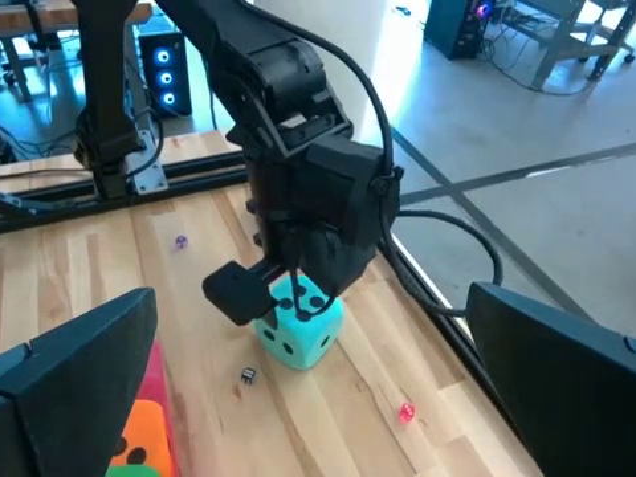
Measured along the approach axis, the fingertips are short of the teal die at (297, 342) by 30.7 cm.
